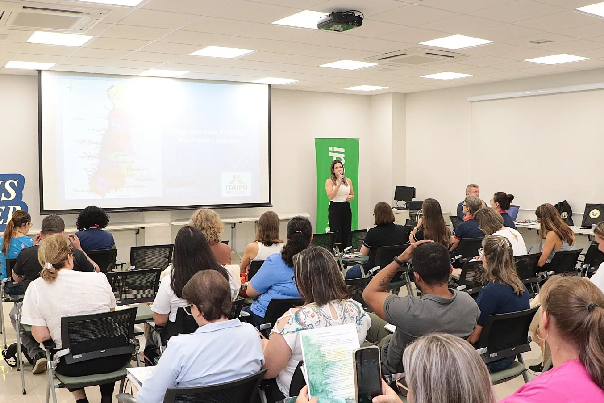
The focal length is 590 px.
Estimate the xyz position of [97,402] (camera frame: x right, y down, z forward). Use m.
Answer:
(-1.49, 1.47, 4.20)

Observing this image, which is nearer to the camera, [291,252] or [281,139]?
[291,252]

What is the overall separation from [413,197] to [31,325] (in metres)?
9.23

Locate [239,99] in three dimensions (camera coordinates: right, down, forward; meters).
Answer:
(-1.10, -1.77, 10.22)

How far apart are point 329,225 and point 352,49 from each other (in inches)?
177

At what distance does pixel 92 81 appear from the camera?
8925mm

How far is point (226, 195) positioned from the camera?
10.4 metres

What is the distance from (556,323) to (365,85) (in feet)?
30.7

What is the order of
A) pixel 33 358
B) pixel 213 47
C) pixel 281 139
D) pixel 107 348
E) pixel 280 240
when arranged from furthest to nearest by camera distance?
1. pixel 281 139
2. pixel 213 47
3. pixel 280 240
4. pixel 33 358
5. pixel 107 348

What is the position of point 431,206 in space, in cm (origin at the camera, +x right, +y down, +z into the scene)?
(129, 5, 591)

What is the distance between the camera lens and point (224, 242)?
18.7ft

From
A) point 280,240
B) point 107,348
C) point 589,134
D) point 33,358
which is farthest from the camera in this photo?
point 589,134

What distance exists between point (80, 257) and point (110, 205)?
486 centimetres

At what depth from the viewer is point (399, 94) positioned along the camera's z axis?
482 inches

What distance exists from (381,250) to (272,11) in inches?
100

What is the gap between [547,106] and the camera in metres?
9.89

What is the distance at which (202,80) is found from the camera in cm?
983

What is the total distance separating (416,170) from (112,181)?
621cm

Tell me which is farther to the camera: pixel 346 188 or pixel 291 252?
pixel 346 188

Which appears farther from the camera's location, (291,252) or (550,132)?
(550,132)

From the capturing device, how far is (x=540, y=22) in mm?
5951

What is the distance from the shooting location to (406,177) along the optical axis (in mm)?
12587

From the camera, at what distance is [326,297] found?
2.78m
